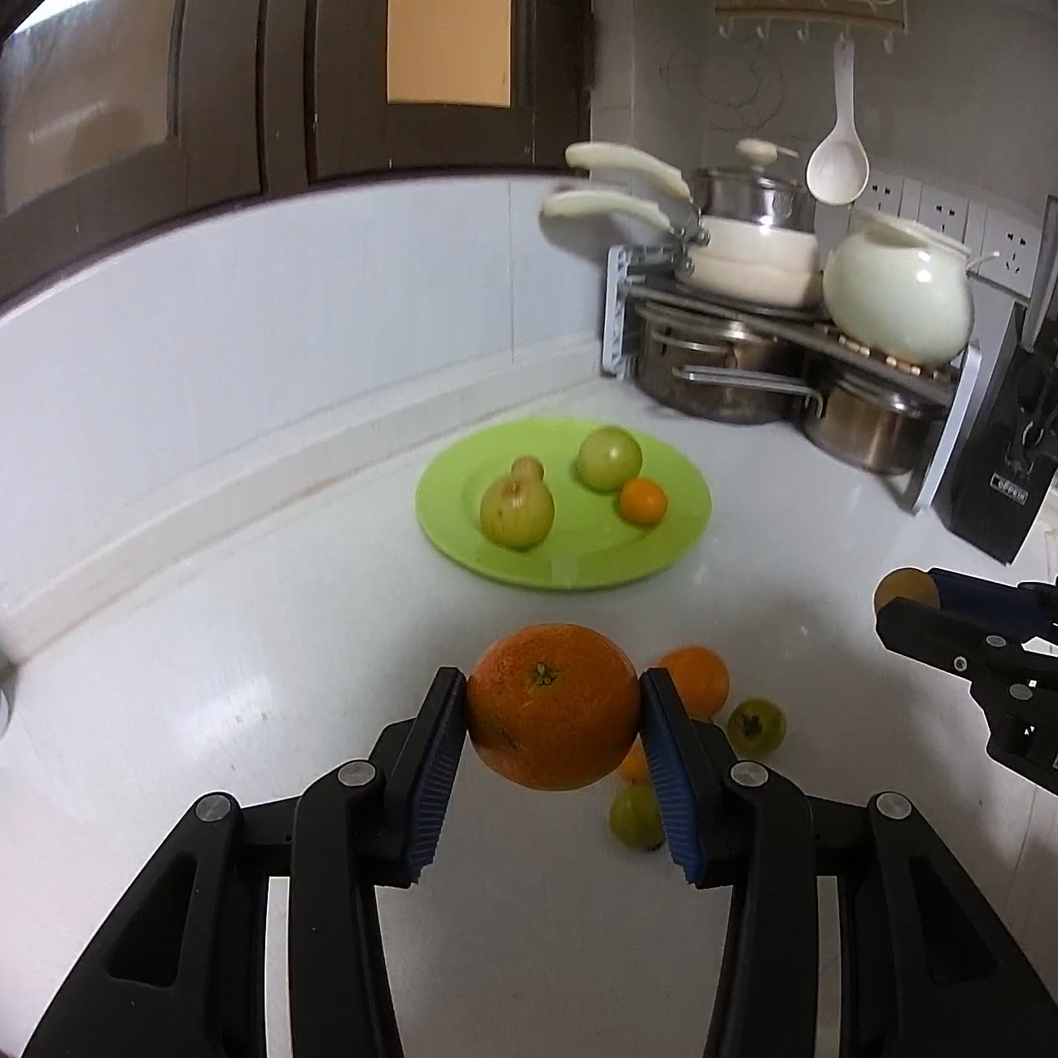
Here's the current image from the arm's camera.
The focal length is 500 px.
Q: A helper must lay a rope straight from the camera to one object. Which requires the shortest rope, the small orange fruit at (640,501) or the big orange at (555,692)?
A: the big orange
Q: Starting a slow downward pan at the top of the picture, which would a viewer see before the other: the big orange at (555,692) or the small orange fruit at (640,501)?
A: the small orange fruit
